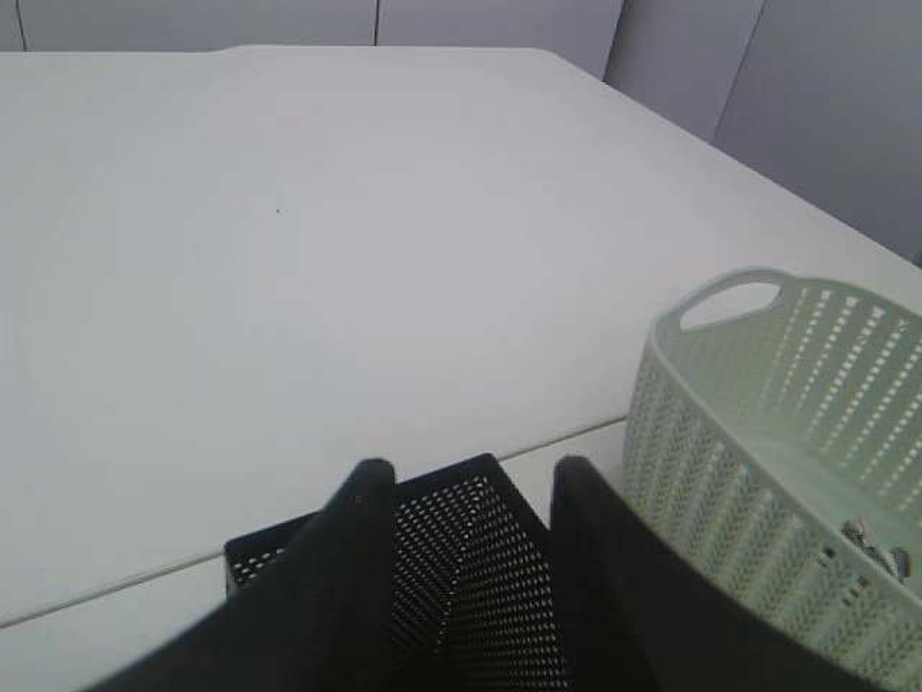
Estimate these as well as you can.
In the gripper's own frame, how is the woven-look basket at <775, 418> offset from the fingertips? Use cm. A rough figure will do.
It's 16 cm right, 11 cm down and 23 cm forward in the gripper's frame.
